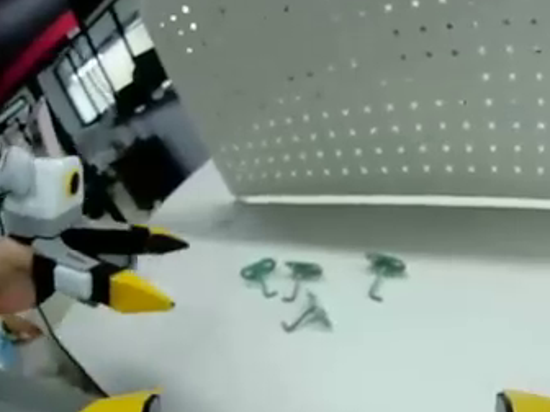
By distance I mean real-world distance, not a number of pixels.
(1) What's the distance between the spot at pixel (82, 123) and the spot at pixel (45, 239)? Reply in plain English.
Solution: Looks like 550.8cm.
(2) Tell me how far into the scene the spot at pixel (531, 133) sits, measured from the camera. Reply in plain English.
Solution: It's about 26.2cm away.
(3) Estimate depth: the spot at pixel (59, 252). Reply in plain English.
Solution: 23.9cm, roughly.
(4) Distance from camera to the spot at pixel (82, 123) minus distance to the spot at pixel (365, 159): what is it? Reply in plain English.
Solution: By about 436.7cm.
